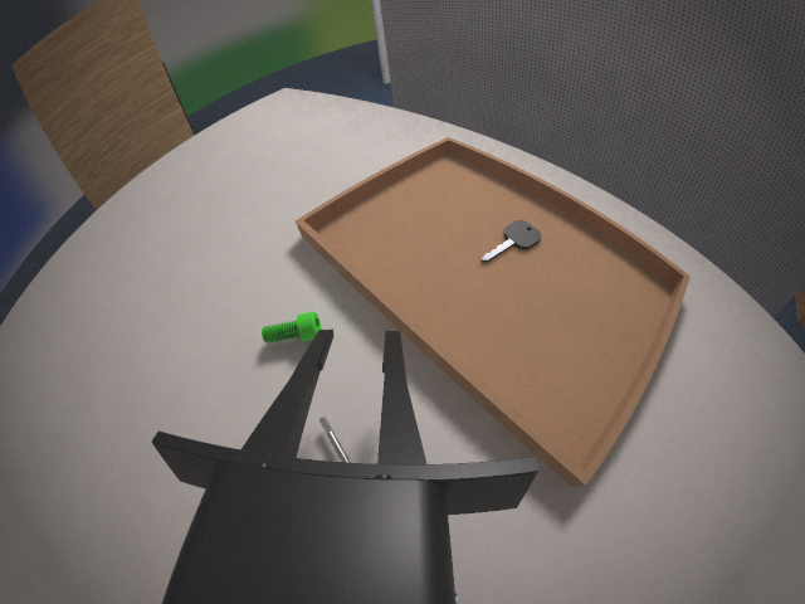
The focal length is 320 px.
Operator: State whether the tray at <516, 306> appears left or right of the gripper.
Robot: right
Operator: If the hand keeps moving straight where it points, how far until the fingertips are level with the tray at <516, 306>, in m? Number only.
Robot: 0.045
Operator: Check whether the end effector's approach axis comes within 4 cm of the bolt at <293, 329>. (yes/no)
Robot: no
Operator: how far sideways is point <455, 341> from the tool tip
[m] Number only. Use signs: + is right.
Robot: 0.056
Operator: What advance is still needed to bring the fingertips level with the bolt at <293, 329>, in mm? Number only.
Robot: 33
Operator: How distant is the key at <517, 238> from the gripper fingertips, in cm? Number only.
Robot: 15.0
